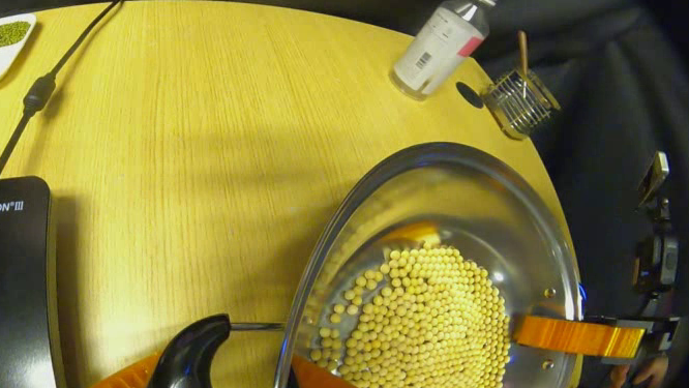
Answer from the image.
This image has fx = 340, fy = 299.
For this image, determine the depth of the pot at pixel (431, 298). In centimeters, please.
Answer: Approximately 22.1 centimeters.
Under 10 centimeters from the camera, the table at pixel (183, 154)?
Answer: Nope.
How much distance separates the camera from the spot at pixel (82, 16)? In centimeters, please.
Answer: Approximately 21.6 centimeters.
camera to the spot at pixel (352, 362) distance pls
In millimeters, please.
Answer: Approximately 177 millimeters.
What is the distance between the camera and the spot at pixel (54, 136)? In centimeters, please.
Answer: Approximately 15.5 centimeters.
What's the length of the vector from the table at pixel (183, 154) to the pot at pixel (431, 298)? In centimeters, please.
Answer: Approximately 20.3 centimeters.
